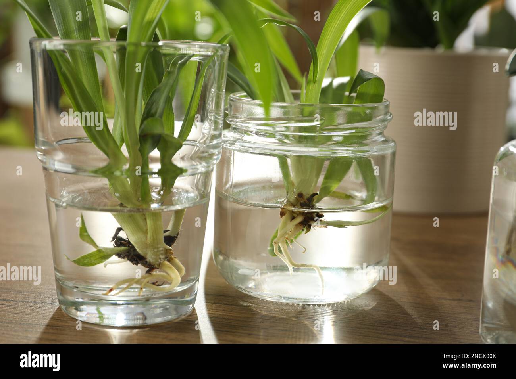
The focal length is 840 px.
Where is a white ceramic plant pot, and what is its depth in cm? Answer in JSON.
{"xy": [443, 147], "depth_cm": 56.8}
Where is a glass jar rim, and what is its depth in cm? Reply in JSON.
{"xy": [113, 42], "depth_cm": 33.5}
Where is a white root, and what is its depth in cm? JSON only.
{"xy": [285, 238], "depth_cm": 38.4}
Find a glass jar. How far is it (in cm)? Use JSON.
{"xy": [119, 198], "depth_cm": 35.1}
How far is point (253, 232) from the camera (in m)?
0.396
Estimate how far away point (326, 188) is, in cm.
39.5
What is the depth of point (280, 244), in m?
0.385
